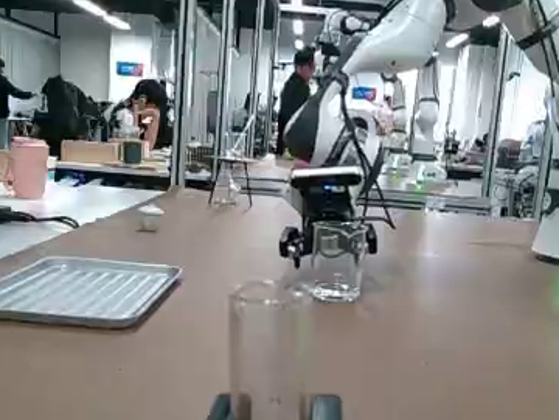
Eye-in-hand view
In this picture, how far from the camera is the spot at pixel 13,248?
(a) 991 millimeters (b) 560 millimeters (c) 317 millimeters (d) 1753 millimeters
a

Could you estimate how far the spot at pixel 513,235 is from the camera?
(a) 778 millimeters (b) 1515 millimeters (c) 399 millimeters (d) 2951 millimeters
b

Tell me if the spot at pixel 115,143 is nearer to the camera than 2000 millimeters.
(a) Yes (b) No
b

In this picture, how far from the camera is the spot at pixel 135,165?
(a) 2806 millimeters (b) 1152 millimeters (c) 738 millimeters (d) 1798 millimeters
a

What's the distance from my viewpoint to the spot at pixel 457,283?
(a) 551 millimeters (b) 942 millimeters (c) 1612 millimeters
b

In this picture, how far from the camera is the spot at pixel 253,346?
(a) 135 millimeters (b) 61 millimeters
a

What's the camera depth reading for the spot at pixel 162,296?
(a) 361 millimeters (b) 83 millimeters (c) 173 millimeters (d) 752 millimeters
d

